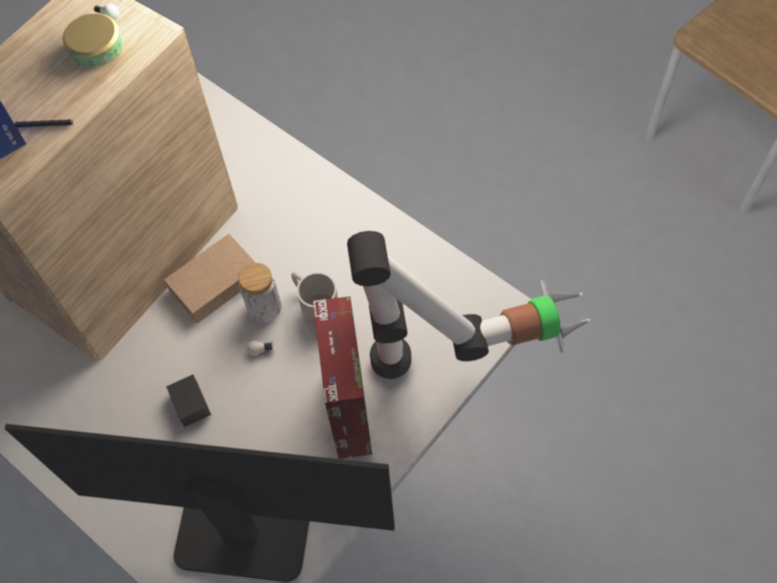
<question>Does the camera see the bulb at pixel 108,11 at a greater distance than the jar at pixel 259,292? Answer yes or no.</question>
<answer>No.</answer>
<question>Which one is more distant from the lens: the point at 325,285 or the box at pixel 342,376?</question>
<answer>The point at 325,285.</answer>
<question>Between the point at 95,346 and the point at 495,31, which is further from where the shot was taken?</question>
<answer>The point at 495,31.</answer>
